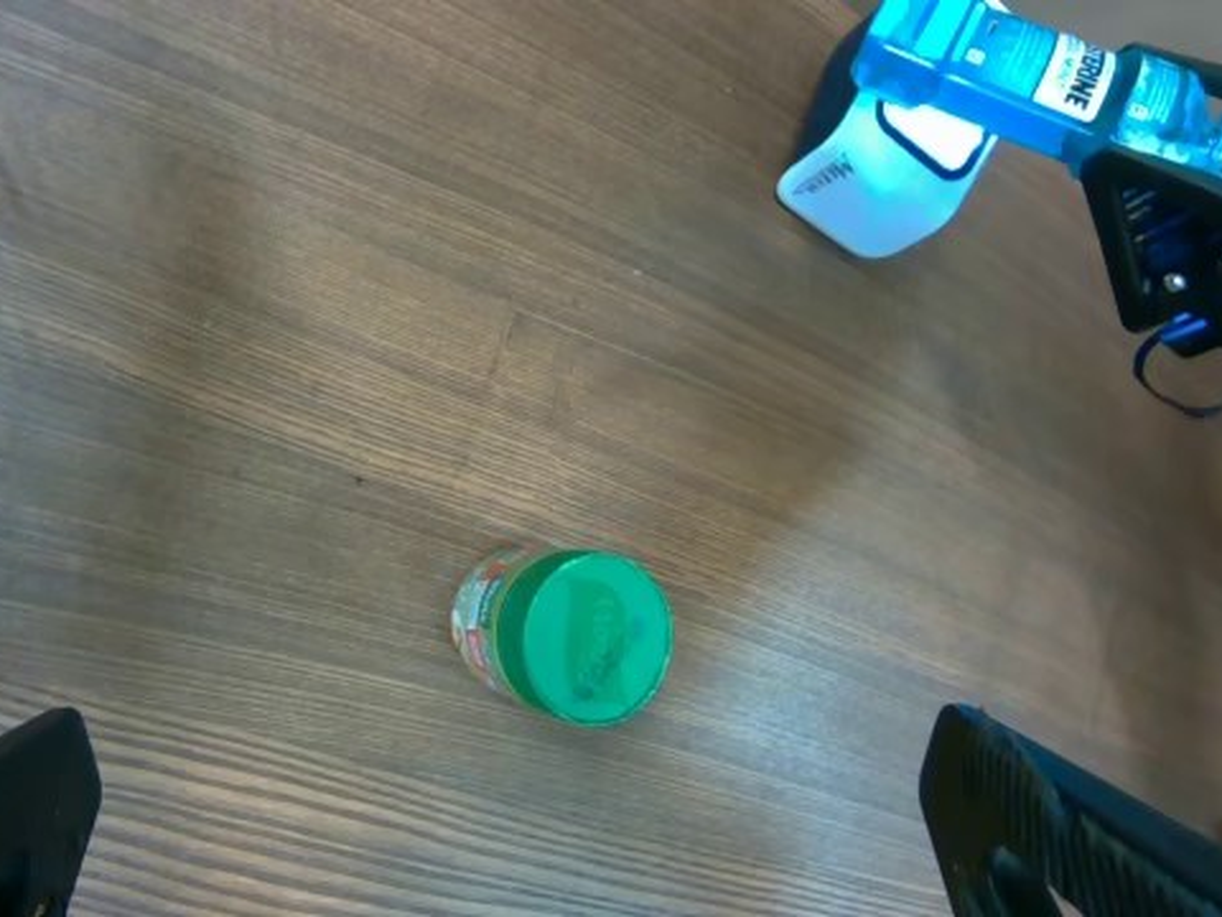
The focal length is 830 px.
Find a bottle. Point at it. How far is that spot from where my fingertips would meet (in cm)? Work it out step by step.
Where the fingertips would meet: pixel (505, 752), depth ≈ 9.5 cm
Bottle: pixel (1067, 98), depth ≈ 32.5 cm
Ahead = object depth - fingertip depth = 32.5 - 9.5 = 23.0 cm
Right of the fingertips ≈ 22.2 cm
Down from the fingertips ≈ -17.8 cm
Distance = √(ahead² + right² + down²) = √(23.0² + 22.2² + (-17.8)²) = 36.6 cm
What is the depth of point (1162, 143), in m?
0.32
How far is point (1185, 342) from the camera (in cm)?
35.0
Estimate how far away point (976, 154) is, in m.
0.44
